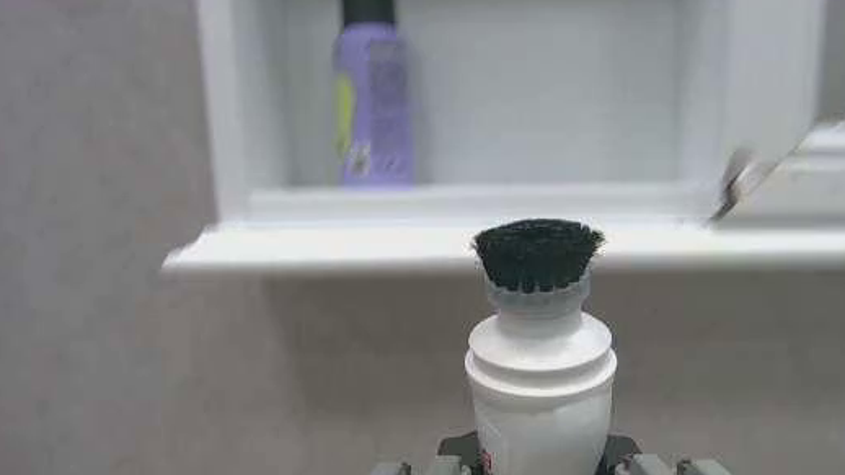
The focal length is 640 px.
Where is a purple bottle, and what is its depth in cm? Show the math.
Location: (376, 141)
Edges: (336, 84), (407, 82)
Span in the image = sqrt((407 - 336)^2 + (84 - 82)^2) = 71 px
Actual span: about 4.2 cm
Depth = focal length * actual span / span in the image = 640 * 4.2 / 71 = 37.9 cm
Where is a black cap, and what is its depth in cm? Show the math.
Location: (367, 0)
Edges: (341, 3), (393, 1)
Span in the image = sqrt((393 - 341)^2 + (3 - 1)^2) = 52 px
Actual span: about 3.1 cm
Depth = focal length * actual span / span in the image = 640 * 3.1 / 52 = 38.2 cm
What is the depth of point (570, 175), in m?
0.449
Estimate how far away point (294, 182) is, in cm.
44.3
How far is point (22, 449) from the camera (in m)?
0.496
